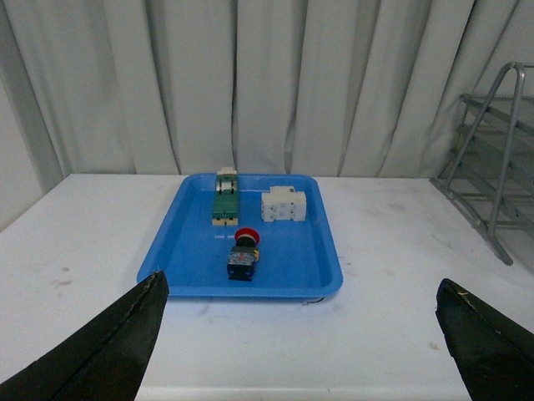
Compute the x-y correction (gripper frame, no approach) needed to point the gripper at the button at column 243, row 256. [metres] Move 0.041 m left and 0.224 m down.
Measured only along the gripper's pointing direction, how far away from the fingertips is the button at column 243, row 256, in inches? Something like 11.4 in.
